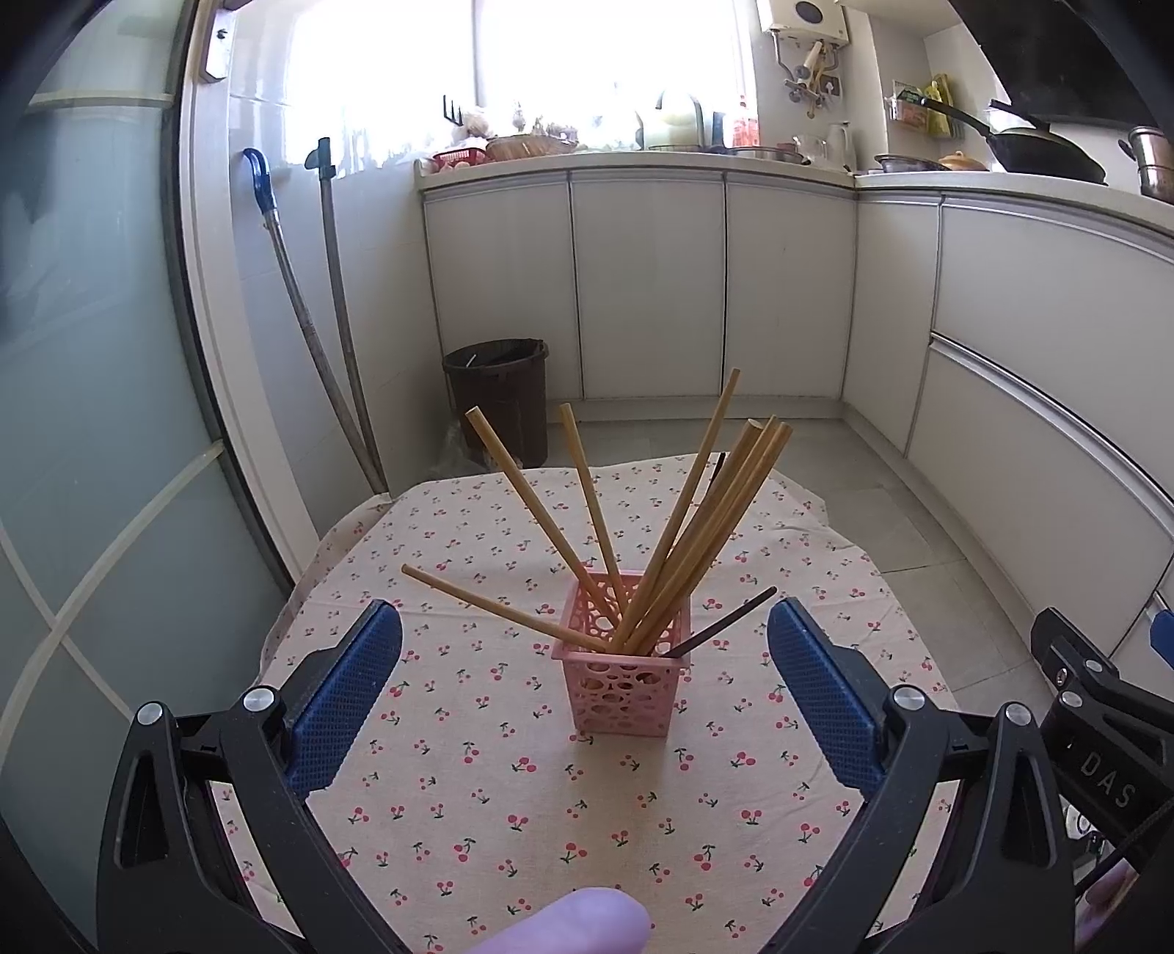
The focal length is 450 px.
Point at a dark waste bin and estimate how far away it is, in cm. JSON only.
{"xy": [500, 397], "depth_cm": 99.2}
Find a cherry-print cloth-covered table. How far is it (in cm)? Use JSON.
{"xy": [514, 808], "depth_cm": 23.8}
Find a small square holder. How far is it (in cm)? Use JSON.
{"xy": [622, 665], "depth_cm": 23.2}
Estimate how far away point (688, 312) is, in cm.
114.1
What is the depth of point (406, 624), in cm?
38.5
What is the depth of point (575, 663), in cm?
24.4
